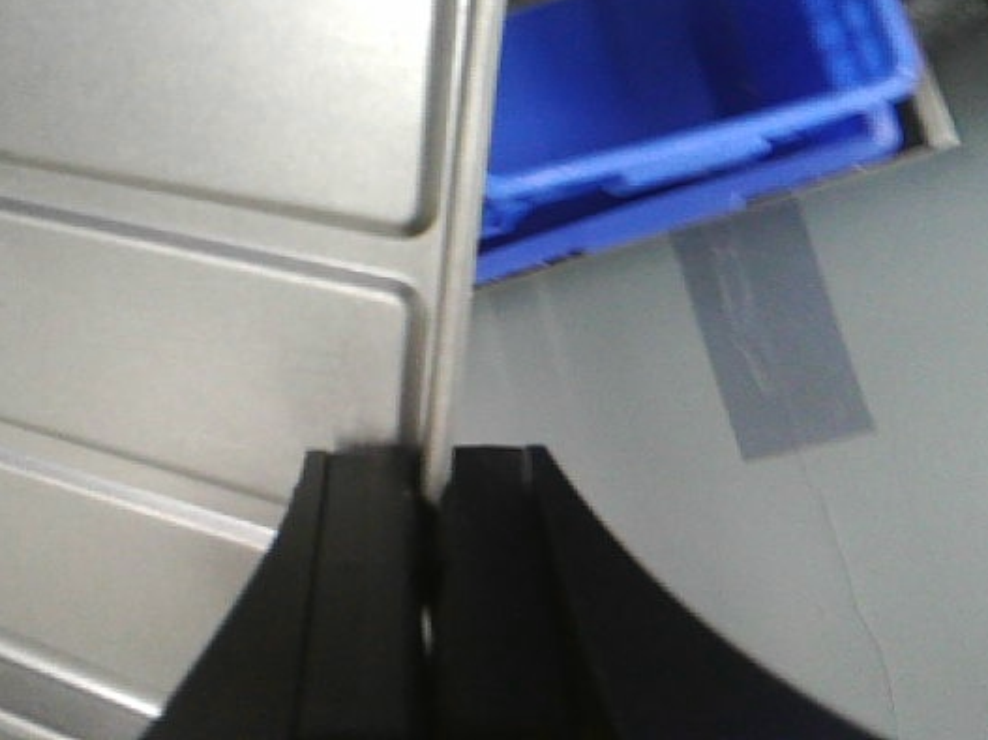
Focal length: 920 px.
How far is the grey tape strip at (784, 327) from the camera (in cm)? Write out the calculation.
True size ≈ 13.3 cm
Edge pixels: (709, 353), (834, 311)
Apparent size = √((834 - 709)² + (353 - 311)²) = 132 px
Depth = focal length × true size / apparent size = 920 × 13.3 / 132 = 92.7 cm
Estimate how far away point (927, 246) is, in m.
0.963
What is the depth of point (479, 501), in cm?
10.3
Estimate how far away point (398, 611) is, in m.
0.083
